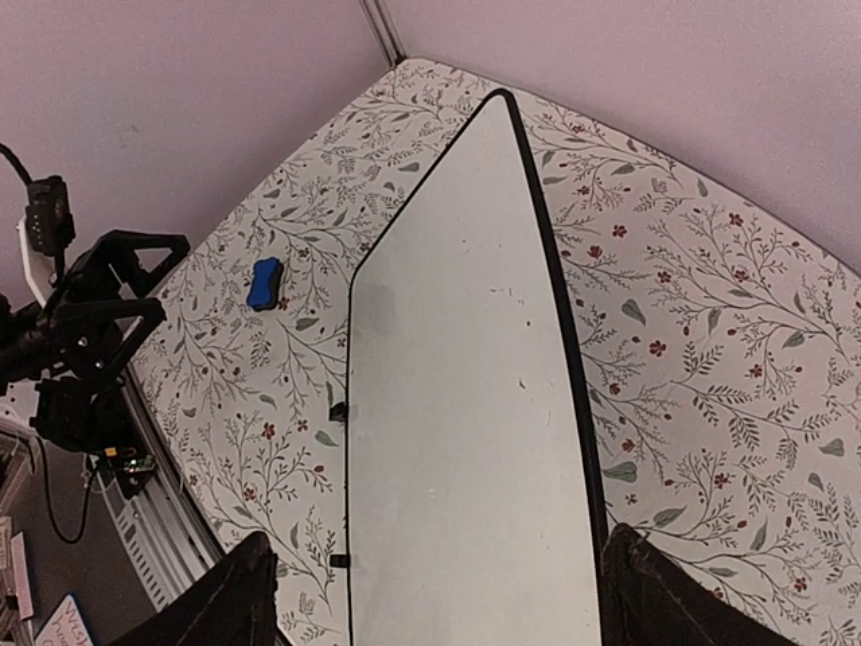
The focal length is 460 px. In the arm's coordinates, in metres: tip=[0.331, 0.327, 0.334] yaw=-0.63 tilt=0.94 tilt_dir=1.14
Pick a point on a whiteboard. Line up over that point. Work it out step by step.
Whiteboard: at (471, 518)
Where the gripper would land: (508, 542)
Offset right in the image ≈ -0.022 m
Offset up in the image ≈ 0.014 m
Image right, in the arm's axes = (cos(yaw), sin(yaw)) = (cos(-0.63), sin(-0.63)) = (0.808, -0.589)
Image up, in the arm's axes = (-sin(yaw), cos(yaw)) = (0.589, 0.808)
Move = offset right × image right + offset up × image up = -0.022 × (0.808, -0.589) + 0.014 × (0.589, 0.808) = (-0.010, 0.024) m
New position = tip + move = (0.331, 0.327) + (-0.010, 0.024) = (0.321, 0.351) m
Length of the move = √((-0.010)² + 0.024²) = 0.026 m
Lined up before moving (within 0.02 m)? 0.026 ≥ 0.02, so no
